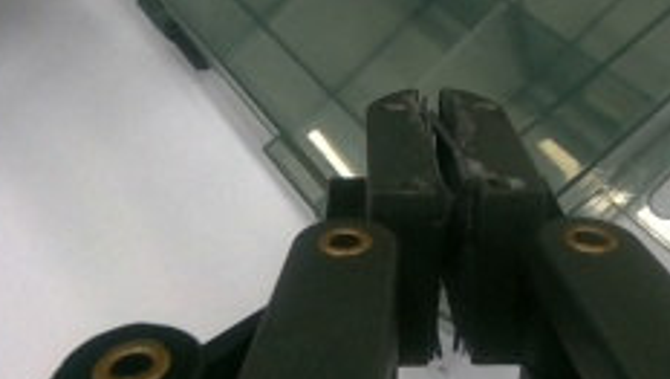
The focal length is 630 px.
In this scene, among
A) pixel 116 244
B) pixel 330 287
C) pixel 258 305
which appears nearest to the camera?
pixel 330 287

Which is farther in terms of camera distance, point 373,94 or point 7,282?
point 7,282

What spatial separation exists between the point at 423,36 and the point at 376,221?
13.6cm

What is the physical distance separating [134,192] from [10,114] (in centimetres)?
8.6

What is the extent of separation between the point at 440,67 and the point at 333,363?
0.107m

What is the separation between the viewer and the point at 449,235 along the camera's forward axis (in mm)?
87

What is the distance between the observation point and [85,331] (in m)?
0.219

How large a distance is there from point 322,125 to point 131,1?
11.9 cm

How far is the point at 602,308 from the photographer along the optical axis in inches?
2.40

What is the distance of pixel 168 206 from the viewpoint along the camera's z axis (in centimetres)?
22.4

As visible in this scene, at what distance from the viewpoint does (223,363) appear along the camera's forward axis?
0.214 ft

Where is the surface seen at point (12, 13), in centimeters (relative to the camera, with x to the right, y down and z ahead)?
(-15.0, -8.3, 30.2)

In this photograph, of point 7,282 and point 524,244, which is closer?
point 524,244

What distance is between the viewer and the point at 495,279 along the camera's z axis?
0.082 metres

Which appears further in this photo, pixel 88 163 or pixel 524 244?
pixel 88 163

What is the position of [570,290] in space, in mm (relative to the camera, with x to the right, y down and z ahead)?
(25, 11, 64)

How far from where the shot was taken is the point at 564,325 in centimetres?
6.5

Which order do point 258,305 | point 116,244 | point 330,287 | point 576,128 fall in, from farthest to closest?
point 116,244
point 258,305
point 576,128
point 330,287

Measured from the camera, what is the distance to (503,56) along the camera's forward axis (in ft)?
0.540

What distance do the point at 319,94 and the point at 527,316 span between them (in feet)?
0.455

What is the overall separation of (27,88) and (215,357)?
0.825 feet

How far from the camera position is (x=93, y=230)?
0.766ft

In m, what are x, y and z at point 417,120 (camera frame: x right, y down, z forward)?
(0.014, -0.012, 0.108)
